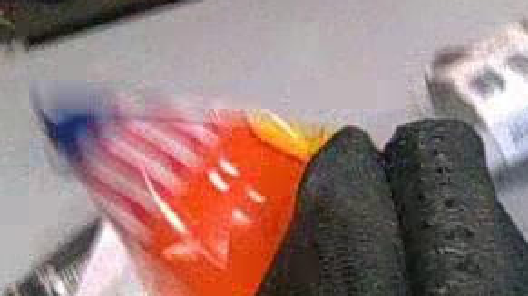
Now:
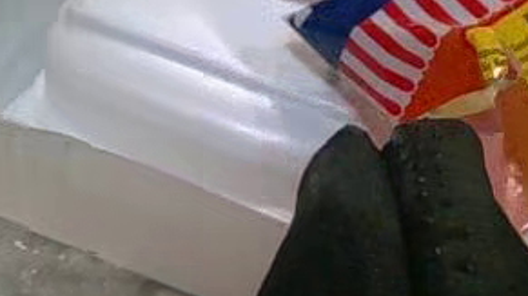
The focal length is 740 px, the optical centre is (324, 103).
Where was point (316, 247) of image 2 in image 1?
on the gripper
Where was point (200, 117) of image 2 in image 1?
out of view
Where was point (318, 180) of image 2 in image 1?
on the gripper
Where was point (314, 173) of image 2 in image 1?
on the gripper
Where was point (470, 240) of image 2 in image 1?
on the gripper
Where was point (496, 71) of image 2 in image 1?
out of view
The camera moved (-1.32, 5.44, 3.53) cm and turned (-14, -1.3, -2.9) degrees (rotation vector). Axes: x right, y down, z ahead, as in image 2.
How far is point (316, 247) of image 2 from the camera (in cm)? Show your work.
In image 1: it moves with the camera, so can't triangulate
Estimated depth ≈ 6.8 cm
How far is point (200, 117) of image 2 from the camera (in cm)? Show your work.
In image 1: out of view, so can't triangulate
Estimated depth ≈ 11.5 cm
